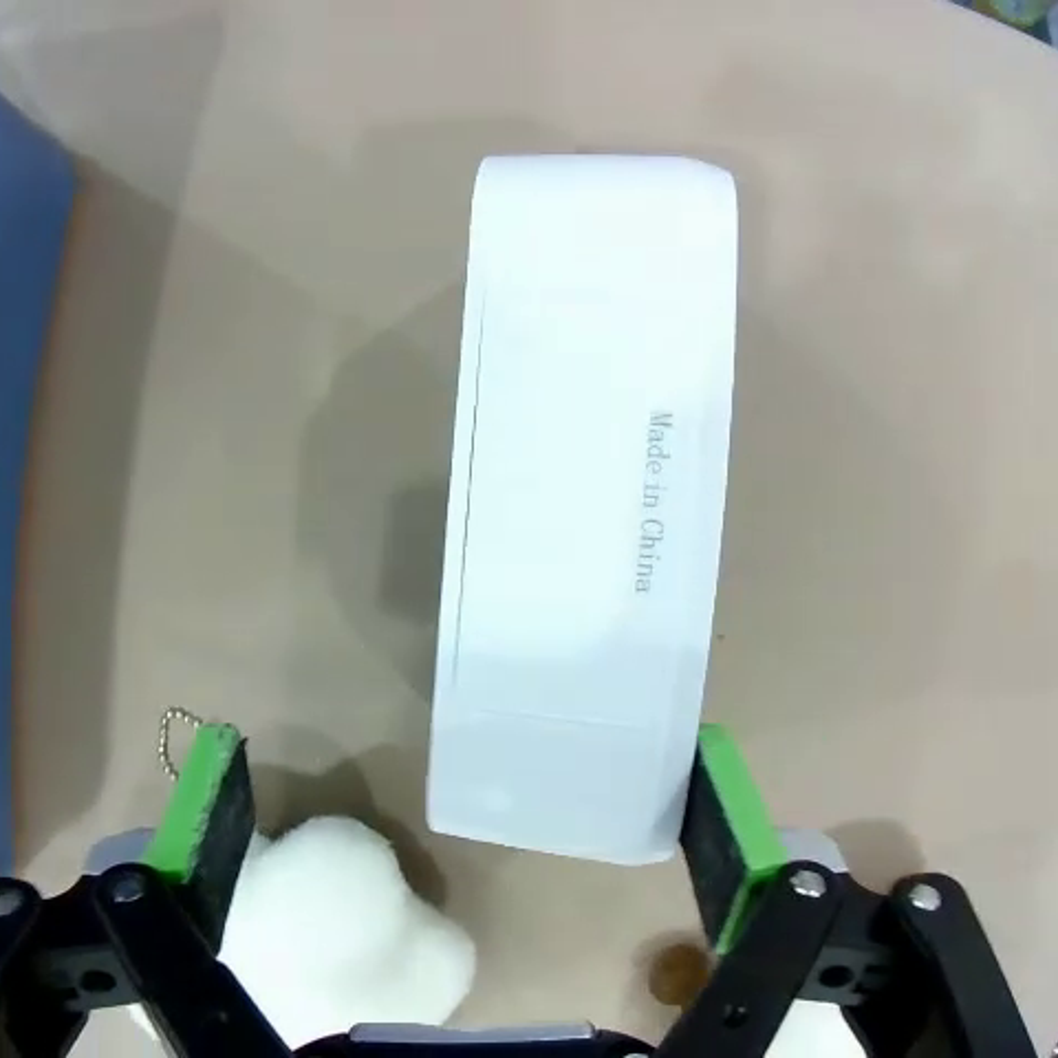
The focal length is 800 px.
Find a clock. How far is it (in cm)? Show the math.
Position in the image: (591, 483)
Endpoints: (450, 495), (722, 517)
Size in pixels = sqrt((722 - 450)^2 + (517 - 495)^2) = 273 px
Actual size: about 4.6 cm
Distance from the camera = focal length * actual size / size in pixels = 800 * 4.6 / 273 = 13.5 cm
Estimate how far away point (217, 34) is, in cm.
20.2
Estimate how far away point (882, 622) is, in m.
0.189
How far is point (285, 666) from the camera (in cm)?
21.2
